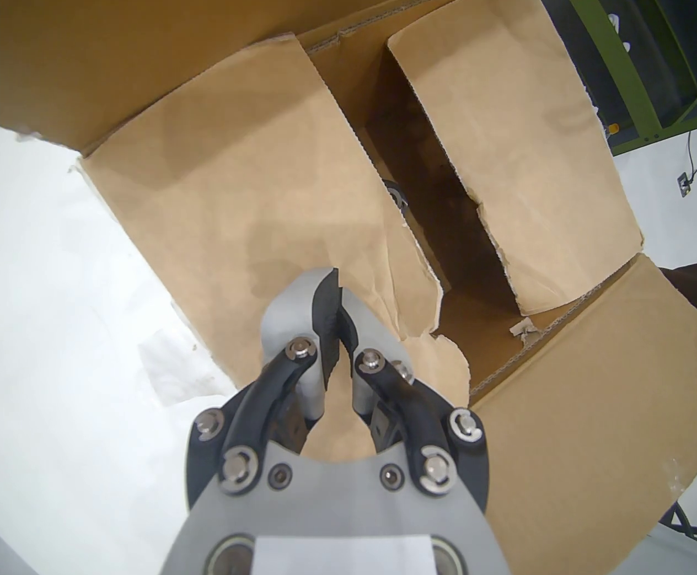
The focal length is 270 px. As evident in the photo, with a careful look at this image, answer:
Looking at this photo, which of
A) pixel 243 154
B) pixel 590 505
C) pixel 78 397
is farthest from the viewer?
pixel 78 397

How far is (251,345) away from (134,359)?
0.23m

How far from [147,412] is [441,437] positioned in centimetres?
33.2

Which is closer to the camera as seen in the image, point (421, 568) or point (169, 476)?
point (421, 568)

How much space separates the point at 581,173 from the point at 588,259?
0.06 metres

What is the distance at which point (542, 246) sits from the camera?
0.18 m

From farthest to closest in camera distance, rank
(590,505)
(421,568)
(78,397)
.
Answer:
(78,397)
(590,505)
(421,568)

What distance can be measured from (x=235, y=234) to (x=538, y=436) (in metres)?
0.21

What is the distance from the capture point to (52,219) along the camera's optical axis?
23.7 cm

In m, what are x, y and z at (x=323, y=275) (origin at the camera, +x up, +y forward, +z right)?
(0.005, 0.113, -0.011)

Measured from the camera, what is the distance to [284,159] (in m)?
0.13

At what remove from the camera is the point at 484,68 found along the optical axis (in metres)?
0.16

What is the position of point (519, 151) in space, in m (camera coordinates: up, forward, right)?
(0.091, 0.173, 0.114)

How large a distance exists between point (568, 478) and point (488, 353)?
0.09 meters

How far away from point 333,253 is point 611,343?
0.20 m

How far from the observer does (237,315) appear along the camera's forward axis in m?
0.13

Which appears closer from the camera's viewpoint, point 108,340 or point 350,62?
point 350,62

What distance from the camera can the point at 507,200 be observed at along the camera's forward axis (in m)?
0.18

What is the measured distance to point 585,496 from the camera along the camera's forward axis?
5.82 inches

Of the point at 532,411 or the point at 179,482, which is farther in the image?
the point at 179,482

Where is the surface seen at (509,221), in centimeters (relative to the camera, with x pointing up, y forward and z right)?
(4.4, 17.8, 10.8)

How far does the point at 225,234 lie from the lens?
12.6 centimetres

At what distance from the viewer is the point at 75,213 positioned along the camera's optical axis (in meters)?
0.24
